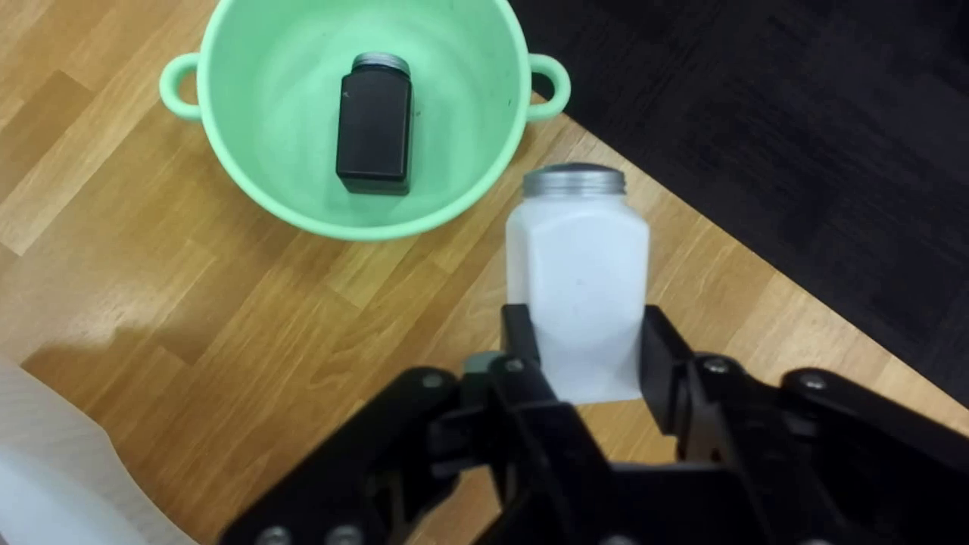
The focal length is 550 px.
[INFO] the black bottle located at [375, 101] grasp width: 3.5 centimeters.
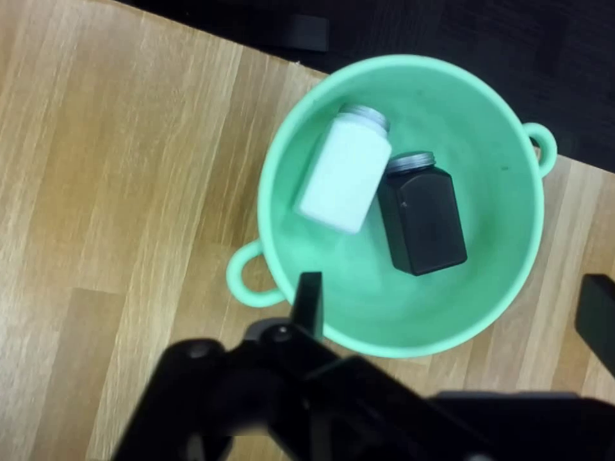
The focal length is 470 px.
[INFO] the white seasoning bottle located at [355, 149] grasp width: 3.6 centimeters.
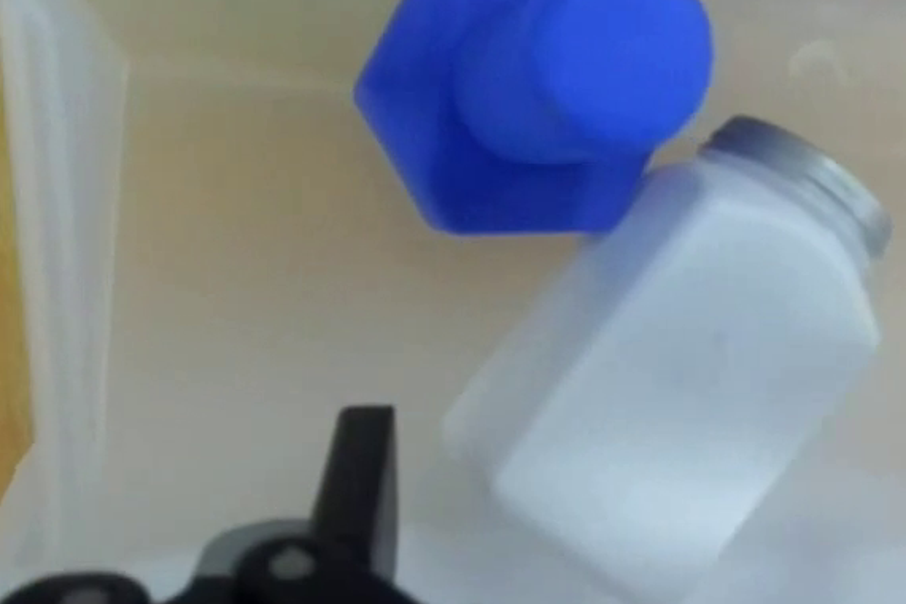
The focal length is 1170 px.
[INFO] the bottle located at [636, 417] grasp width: 4.1 centimeters.
